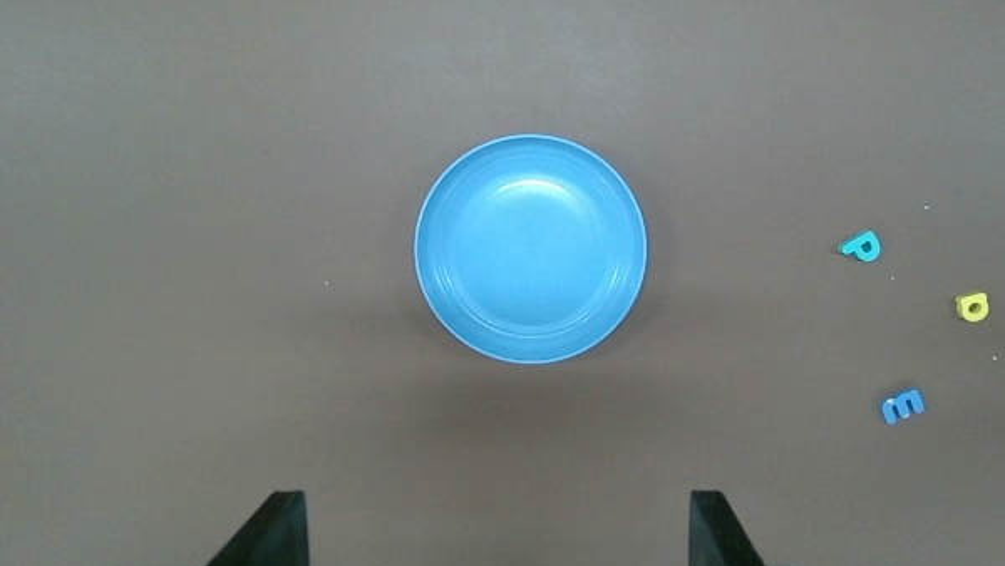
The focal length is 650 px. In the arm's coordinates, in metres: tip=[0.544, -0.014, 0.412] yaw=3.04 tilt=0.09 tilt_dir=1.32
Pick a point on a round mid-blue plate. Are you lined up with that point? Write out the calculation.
Round mid-blue plate: at (530, 245)
Where the gripper would land: (535, 249)
Gap right in the image ≈ -0.005 m
Gap up in the image ≈ 0.003 m
Image right, in the arm's axes = (cos(yaw), sin(yaw)) = (cos(3.04), sin(3.04)) = (-0.995, 0.101)
Image up, in the arm's axes = (-sin(yaw), cos(yaw)) = (-0.101, -0.995)
Move = gap right × image right + gap up × image up = -0.005 × (-0.995, 0.101) + 0.003 × (-0.101, -0.995) = (0.005, -0.003) m
Goal = tip + move = (0.544, -0.014) + (0.005, -0.003) = (0.549, -0.017) m
Distance to move = √(0.005² + (-0.003)²) = 0.006 m
Lined up (within 0.02 m)? 0.006 < 0.02, so yes
